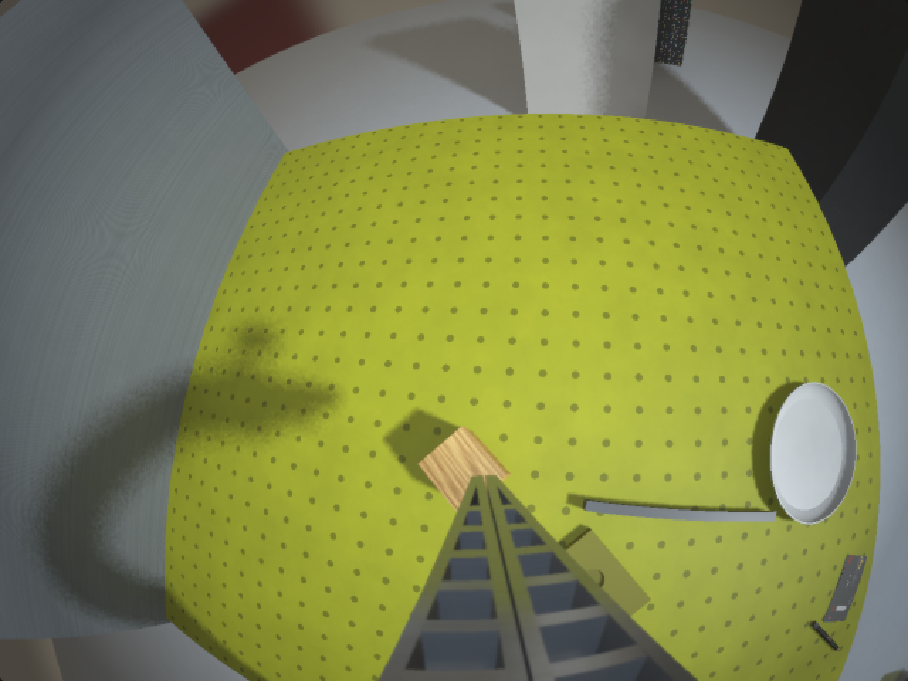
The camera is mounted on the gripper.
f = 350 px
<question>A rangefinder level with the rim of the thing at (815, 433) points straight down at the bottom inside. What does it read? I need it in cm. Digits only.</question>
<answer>1.4</answer>
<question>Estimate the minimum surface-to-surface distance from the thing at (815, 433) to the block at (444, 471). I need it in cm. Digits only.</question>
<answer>26.5</answer>
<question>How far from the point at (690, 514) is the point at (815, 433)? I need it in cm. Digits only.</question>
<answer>19.3</answer>
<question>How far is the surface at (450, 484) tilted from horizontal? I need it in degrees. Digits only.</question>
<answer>0</answer>
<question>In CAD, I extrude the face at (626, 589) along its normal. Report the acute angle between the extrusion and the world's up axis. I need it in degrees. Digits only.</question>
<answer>0</answer>
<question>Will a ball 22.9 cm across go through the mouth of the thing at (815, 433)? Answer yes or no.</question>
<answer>no</answer>
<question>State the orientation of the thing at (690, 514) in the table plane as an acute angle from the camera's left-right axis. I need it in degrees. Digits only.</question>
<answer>13</answer>
